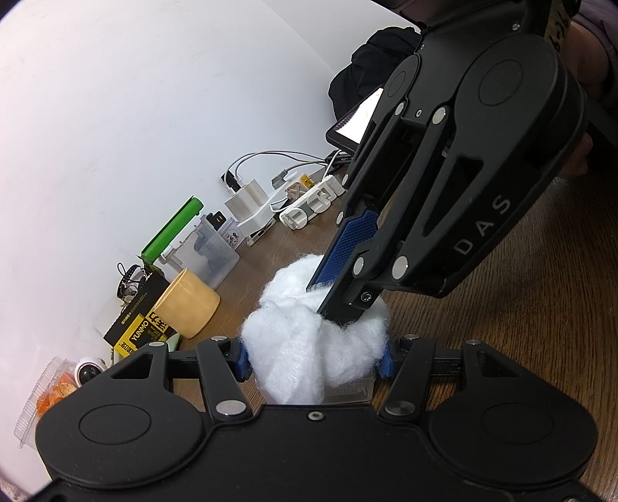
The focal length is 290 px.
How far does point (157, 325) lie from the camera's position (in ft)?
1.70

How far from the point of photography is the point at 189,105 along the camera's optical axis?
2.234 ft

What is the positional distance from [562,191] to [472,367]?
145 millimetres

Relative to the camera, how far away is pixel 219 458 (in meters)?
0.04

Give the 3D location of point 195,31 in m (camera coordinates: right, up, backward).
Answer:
(-0.419, 0.753, -0.680)

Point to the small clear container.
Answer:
[350, 390]

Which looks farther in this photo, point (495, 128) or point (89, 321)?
point (89, 321)

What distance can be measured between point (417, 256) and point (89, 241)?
713 millimetres

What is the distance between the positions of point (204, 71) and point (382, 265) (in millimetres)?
913

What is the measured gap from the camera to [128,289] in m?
0.53

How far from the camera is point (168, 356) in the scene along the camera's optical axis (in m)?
0.09

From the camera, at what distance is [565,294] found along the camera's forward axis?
9.5 centimetres

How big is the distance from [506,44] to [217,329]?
1.345ft

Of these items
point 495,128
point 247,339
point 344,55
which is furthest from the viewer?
point 344,55

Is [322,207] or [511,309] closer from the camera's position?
[511,309]

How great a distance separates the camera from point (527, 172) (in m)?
0.05

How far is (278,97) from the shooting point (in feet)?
2.80

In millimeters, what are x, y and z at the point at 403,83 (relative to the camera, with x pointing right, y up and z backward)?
(41, 85, -120)
